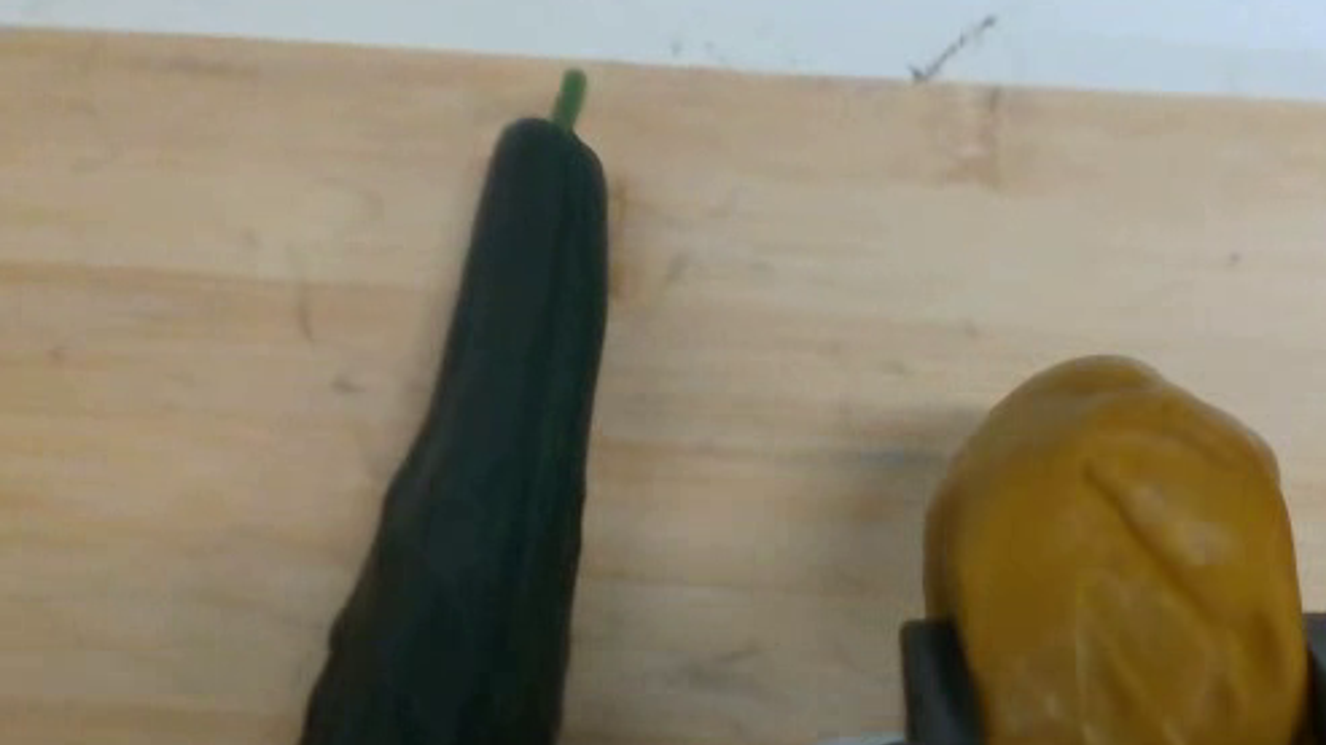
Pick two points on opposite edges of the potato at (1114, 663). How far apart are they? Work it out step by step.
Physical span ≈ 3.7 cm
Endpoints: (973, 678), (1302, 645)
Span in pixels = √((1302 − 973)² + (678 − 645)²) = 331 px
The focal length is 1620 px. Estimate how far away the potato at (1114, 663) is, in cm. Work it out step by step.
Distance from the camera = focal length × physical span / span in pixels = 1620 × 3.7 / 331 = 18.1 cm
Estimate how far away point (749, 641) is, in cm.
25.7
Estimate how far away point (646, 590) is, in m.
0.259
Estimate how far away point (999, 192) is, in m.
0.282
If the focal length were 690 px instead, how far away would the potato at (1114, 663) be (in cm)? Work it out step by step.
Distance from the camera = focal length × physical span / span in pixels = 690 × 3.7 / 331 = 7.7 cm
